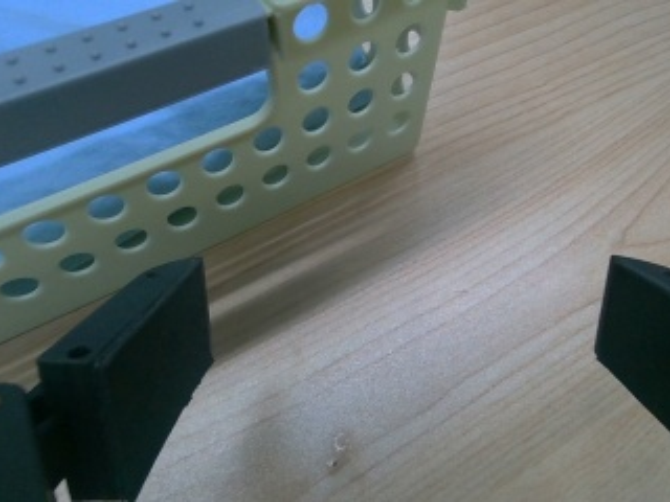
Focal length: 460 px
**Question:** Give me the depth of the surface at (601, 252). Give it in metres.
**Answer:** 0.148 metres

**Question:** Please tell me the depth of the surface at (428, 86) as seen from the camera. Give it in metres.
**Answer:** 0.145 metres

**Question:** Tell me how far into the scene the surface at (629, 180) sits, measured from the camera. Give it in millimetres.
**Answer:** 163 millimetres

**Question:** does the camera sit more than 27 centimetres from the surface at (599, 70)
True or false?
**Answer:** False

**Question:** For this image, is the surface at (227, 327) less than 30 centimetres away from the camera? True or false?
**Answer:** True

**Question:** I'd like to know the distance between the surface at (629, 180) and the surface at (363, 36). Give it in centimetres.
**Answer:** 11.7 centimetres

